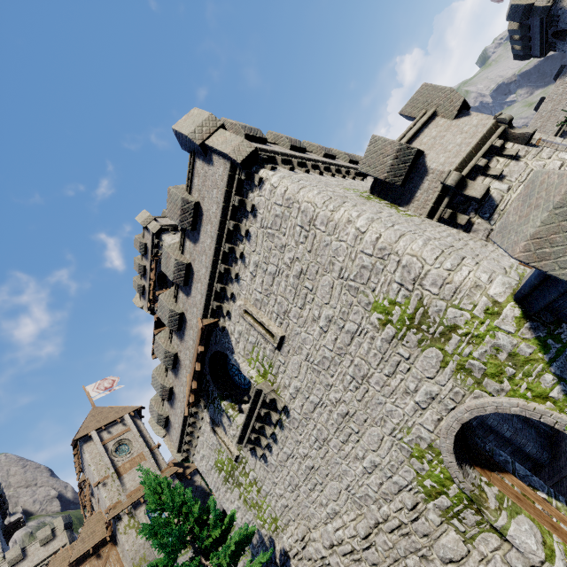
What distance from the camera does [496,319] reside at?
6.33m

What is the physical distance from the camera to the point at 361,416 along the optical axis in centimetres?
928

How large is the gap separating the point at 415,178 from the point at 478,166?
2.02 meters

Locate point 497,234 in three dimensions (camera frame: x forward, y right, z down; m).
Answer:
(5.34, 4.03, -0.93)

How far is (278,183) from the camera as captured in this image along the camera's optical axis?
9789 mm

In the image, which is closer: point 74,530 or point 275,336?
point 275,336

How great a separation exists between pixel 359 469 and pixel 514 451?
8.06 meters

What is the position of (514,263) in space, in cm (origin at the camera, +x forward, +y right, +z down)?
(815, 663, -57)

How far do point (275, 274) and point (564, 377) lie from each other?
802cm

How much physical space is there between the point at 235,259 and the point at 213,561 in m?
12.5

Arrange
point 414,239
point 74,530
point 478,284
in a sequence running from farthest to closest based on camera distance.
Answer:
point 74,530, point 414,239, point 478,284

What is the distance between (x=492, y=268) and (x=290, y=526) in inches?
556

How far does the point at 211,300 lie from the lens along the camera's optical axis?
525 inches

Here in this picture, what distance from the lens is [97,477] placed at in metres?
28.0

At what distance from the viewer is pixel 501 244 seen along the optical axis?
5.03 metres

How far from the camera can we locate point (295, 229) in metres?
9.55

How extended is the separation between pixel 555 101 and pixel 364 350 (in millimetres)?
37709

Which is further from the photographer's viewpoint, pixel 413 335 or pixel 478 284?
pixel 413 335

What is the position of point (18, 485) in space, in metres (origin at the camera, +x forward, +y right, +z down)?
(78.69, -73.65, 55.94)

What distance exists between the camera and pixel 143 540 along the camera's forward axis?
81.6ft

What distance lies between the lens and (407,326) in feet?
25.2

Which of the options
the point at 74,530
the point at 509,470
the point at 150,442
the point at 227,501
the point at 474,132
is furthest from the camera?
the point at 74,530
